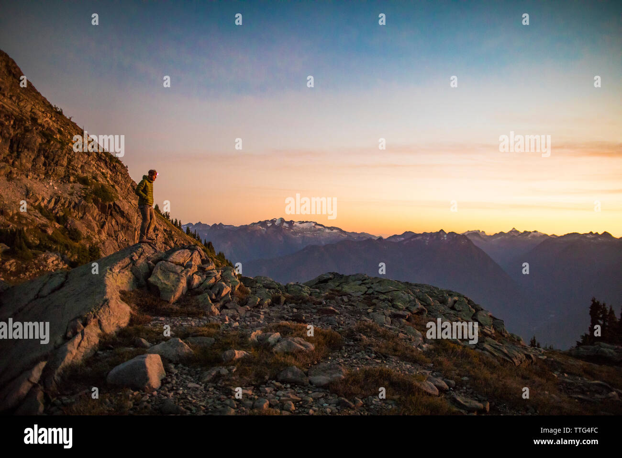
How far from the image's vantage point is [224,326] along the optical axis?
56.5ft

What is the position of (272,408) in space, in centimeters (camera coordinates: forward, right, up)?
(988, -115, -544)

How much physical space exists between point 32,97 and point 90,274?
47.2m

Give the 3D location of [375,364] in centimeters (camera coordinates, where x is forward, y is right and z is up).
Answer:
(1421, 281, -592)

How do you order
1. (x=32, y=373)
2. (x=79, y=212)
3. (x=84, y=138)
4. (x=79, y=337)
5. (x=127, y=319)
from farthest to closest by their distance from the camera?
1. (x=84, y=138)
2. (x=79, y=212)
3. (x=127, y=319)
4. (x=79, y=337)
5. (x=32, y=373)

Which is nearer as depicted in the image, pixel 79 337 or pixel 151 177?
pixel 79 337

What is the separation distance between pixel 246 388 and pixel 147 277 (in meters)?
11.5

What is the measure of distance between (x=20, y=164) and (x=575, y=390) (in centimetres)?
5403

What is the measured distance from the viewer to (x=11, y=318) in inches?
561

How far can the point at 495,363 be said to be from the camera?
18.5m

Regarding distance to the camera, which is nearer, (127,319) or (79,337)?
(79,337)

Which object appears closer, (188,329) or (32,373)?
(32,373)

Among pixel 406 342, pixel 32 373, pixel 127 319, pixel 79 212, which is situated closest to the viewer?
pixel 32 373

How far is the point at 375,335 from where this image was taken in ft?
59.6

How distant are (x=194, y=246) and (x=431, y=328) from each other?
738 inches

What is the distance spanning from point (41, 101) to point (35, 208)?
2581cm

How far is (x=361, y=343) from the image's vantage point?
53.7 feet

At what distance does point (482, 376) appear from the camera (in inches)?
587

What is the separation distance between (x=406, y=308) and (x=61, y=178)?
4456 cm

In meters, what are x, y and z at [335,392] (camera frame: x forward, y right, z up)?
(11.39, 0.84, -5.71)

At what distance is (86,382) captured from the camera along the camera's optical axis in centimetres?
1060

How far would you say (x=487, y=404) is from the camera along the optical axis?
489 inches

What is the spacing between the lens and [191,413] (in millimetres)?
9273
